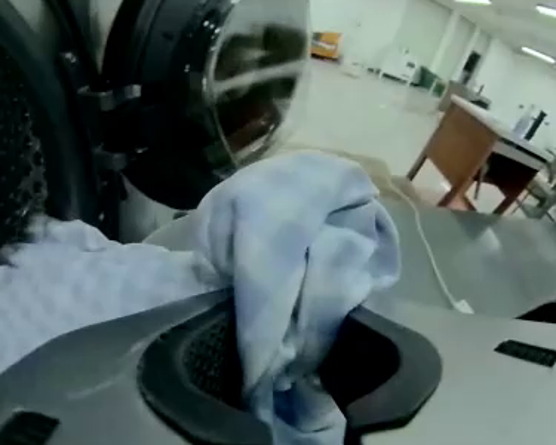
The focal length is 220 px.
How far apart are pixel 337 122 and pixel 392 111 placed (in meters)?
1.37

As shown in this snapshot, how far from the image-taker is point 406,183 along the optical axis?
121.6cm

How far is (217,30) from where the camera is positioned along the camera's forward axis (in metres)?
0.16

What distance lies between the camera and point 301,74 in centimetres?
41.1

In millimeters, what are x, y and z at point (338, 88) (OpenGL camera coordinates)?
(951, 2017, -2944)

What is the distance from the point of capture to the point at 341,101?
2551mm

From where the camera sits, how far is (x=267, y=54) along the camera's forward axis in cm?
27.0

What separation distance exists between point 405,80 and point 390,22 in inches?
62.17

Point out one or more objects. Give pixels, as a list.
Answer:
- pale cloth (303, 242)

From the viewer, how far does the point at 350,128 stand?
202.9 cm

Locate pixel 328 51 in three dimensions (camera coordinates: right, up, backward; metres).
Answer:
(1.216, 3.937, -4.172)

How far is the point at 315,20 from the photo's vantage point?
3.73 m

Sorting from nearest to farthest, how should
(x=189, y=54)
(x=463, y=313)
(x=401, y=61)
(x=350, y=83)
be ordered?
1. (x=189, y=54)
2. (x=463, y=313)
3. (x=350, y=83)
4. (x=401, y=61)

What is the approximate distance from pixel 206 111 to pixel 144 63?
81mm

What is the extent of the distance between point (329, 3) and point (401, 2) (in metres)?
1.78

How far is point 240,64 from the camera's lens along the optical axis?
231mm

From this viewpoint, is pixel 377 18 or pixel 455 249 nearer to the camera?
pixel 455 249

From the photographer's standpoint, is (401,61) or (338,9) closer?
(338,9)
